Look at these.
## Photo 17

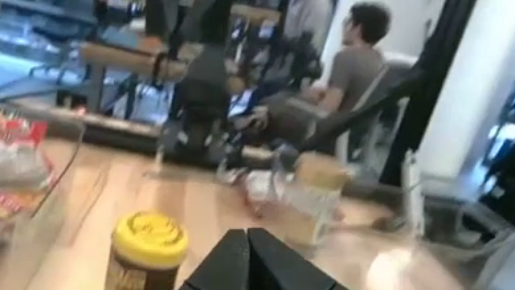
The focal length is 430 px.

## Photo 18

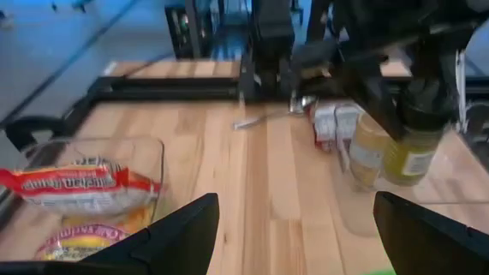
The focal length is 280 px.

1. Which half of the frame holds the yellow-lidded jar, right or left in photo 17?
left
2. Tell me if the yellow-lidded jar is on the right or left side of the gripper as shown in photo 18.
right
